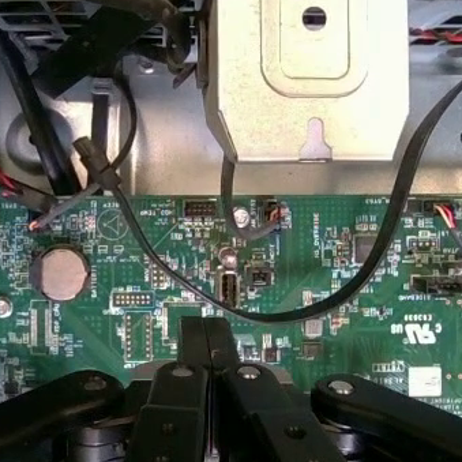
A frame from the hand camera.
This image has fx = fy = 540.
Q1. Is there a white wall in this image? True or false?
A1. false

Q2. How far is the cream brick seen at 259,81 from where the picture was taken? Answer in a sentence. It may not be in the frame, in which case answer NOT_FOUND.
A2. NOT_FOUND

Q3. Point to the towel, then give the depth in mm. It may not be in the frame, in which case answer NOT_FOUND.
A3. NOT_FOUND

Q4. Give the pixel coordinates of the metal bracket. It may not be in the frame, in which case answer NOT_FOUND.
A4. 314,34

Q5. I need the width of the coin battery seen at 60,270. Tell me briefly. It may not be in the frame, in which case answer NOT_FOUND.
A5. 23 mm or so.

